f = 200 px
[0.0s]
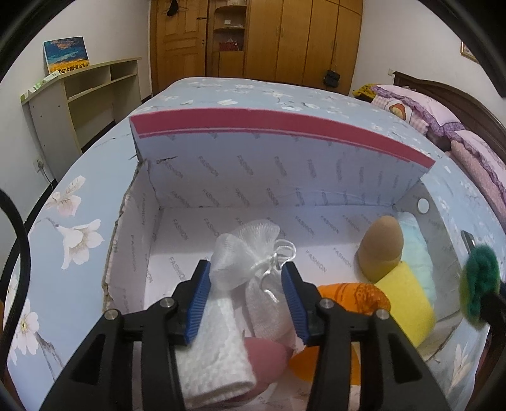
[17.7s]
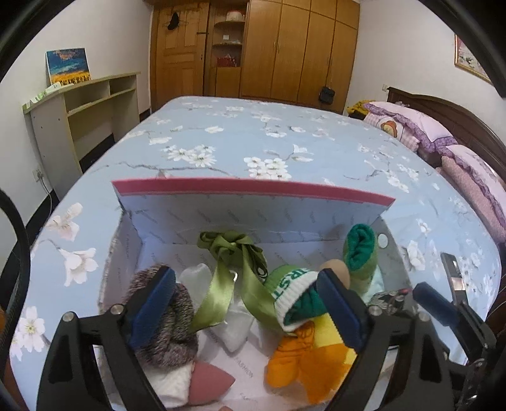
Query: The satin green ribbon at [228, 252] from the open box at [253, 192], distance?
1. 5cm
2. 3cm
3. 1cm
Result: 1. 5cm
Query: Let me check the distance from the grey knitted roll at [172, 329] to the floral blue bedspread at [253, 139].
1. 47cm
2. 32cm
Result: 1. 47cm
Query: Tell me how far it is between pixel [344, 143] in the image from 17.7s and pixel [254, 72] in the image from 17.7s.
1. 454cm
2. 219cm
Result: 2. 219cm
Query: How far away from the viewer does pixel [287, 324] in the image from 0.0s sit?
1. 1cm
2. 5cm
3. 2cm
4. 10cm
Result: 4. 10cm
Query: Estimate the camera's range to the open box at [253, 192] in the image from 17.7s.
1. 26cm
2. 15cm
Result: 2. 15cm
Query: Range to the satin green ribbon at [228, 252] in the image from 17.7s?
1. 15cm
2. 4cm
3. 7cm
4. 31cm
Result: 1. 15cm
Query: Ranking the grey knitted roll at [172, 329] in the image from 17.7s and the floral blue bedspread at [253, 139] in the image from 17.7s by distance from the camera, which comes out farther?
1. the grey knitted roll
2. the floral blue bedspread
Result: 2. the floral blue bedspread
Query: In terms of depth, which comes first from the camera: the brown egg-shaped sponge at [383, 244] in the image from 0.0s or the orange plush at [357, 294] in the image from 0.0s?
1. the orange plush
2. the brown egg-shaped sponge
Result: 1. the orange plush
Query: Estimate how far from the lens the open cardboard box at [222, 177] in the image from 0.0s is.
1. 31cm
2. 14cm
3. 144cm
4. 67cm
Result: 2. 14cm
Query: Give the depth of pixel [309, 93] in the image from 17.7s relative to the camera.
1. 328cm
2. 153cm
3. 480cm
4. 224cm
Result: 4. 224cm
